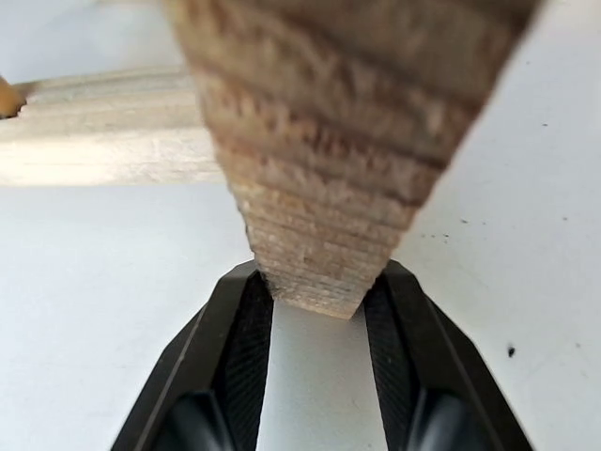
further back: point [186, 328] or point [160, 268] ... point [160, 268]
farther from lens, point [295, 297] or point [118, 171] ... point [118, 171]
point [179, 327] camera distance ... 94 millimetres
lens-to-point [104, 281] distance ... 106 millimetres
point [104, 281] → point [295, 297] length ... 74 millimetres
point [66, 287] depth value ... 106 millimetres
